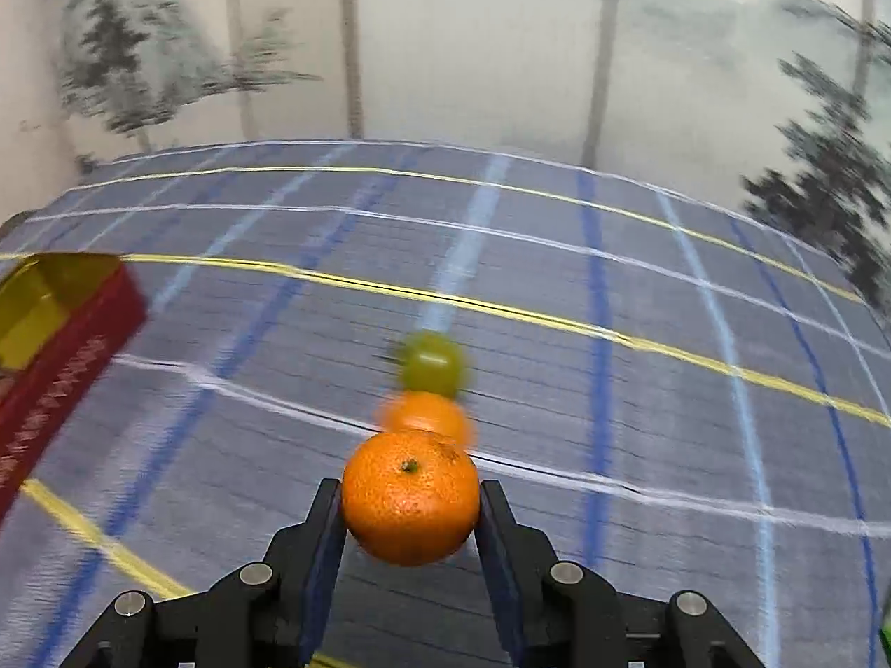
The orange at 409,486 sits 4 inches from the camera.
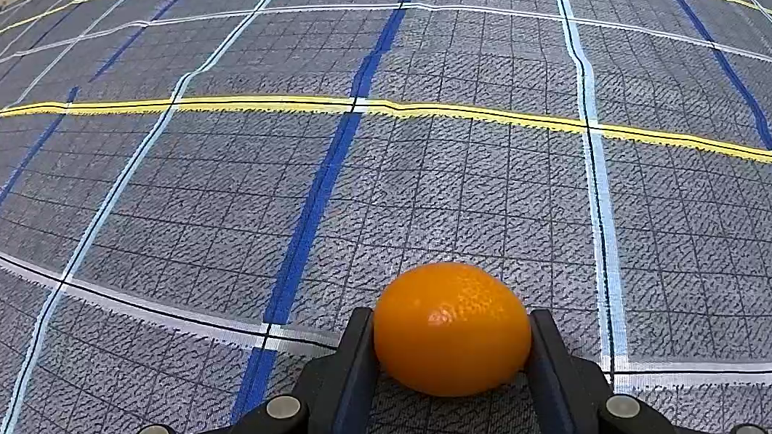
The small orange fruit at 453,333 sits 4 inches from the camera.
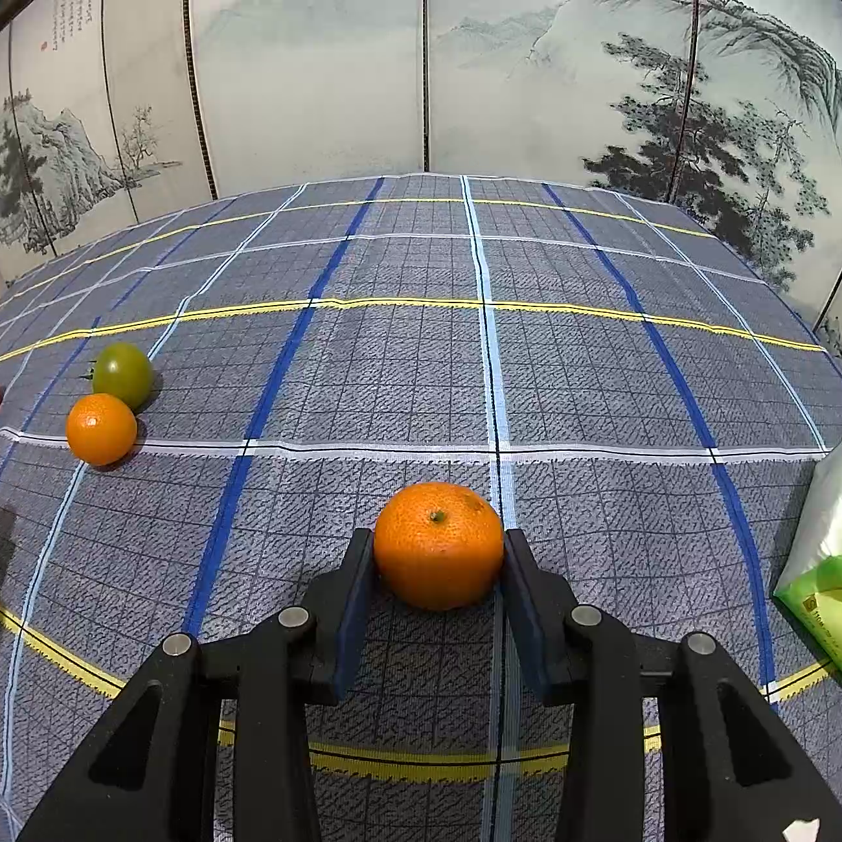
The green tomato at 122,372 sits 6 inches from the camera.
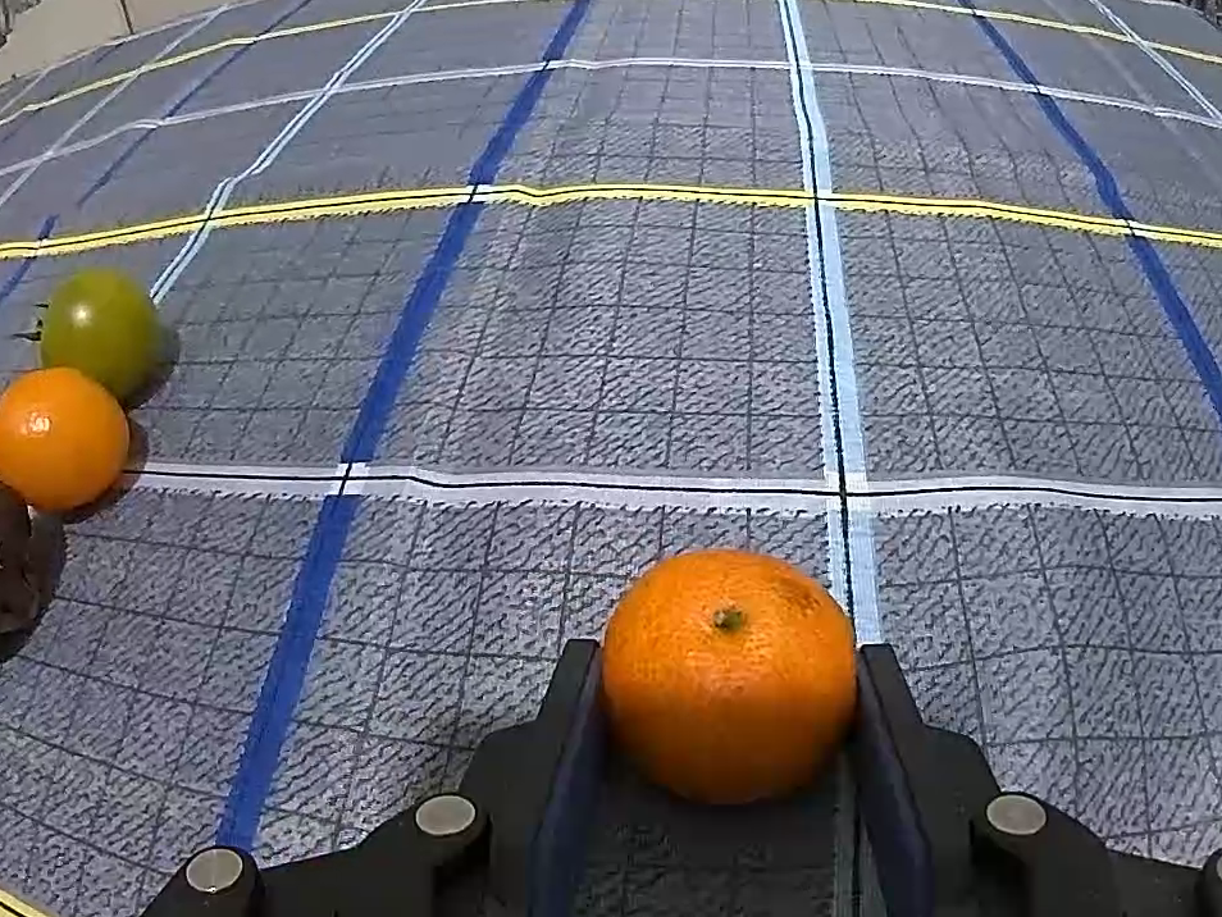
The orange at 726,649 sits 4 inches from the camera.
